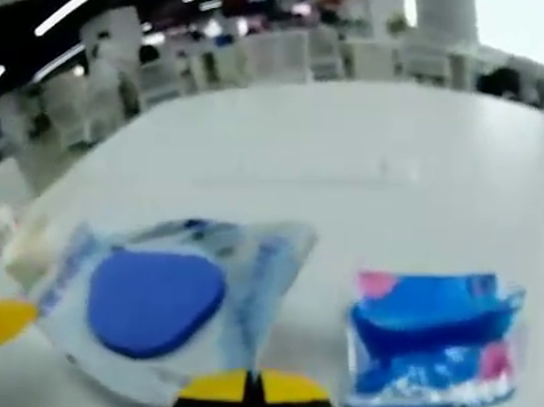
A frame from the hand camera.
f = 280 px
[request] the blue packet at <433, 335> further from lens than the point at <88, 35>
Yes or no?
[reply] no
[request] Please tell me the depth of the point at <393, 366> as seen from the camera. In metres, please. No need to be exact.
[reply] It's 0.14 m away.
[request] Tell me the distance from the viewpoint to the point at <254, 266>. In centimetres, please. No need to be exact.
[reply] The depth is 16 cm.
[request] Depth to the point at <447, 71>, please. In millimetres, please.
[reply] I'd say 2332 mm.
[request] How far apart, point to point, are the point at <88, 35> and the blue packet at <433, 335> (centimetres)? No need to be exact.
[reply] My estimate is 521 cm.
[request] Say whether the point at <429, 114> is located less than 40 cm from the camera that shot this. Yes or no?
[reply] no
